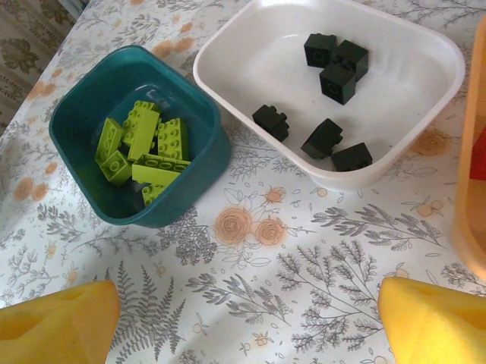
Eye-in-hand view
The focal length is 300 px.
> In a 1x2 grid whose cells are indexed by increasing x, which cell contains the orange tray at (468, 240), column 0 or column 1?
column 1
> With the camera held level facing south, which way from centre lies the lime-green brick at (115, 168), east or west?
east
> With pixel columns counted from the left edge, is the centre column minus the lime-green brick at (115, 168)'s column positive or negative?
positive
